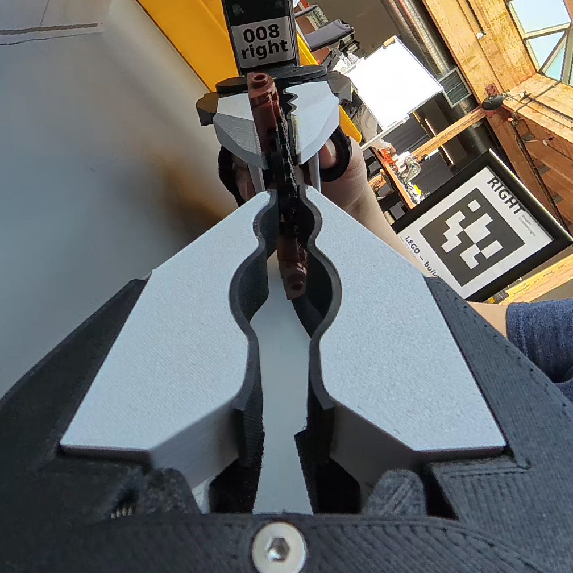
[INFO] distance camera to the surface at x=361, y=482: 77 mm
[INFO] further back: the surface at x=294, y=228 or the surface at x=171, y=126: the surface at x=171, y=126
[INFO] dist the surface at x=171, y=126 to the surface at x=418, y=70: 4039 mm
[INFO] closest between the surface at x=264, y=40 and the surface at x=104, y=292: the surface at x=104, y=292
[INFO] closest to lens, the surface at x=556, y=252 or the surface at x=418, y=70: the surface at x=556, y=252
